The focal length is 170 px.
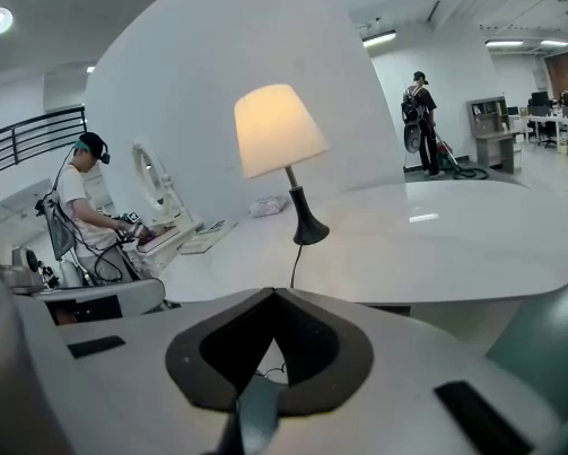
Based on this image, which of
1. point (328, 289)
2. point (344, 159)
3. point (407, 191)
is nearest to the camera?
point (328, 289)

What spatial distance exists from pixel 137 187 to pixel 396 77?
407.2cm

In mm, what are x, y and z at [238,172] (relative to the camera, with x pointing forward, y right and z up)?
(838, -235, 287)

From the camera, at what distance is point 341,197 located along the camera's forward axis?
642mm

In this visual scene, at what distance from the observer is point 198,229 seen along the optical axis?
1.219 meters

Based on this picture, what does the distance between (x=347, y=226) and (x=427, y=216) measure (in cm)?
19.7

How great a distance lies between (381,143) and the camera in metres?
0.529

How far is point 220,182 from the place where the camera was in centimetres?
92.6

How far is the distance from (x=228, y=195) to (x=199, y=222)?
17.02 inches

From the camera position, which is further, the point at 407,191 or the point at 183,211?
the point at 183,211

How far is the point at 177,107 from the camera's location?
78.2 centimetres

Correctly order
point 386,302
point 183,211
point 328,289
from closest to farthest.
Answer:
point 386,302 < point 328,289 < point 183,211

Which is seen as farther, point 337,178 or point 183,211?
point 183,211

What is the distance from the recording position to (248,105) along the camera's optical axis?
11.05 inches

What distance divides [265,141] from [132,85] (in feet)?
5.389

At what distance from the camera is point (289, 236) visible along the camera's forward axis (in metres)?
0.507

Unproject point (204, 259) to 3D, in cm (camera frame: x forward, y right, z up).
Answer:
(56.0, -27.3, -11.5)

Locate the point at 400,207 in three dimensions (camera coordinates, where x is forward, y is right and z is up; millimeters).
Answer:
(417, 317, 49)

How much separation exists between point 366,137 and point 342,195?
23.9cm

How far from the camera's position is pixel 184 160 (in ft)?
3.198

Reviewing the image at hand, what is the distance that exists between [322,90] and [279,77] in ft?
0.616

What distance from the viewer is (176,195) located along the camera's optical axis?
118.6cm

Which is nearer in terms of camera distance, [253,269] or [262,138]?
[262,138]
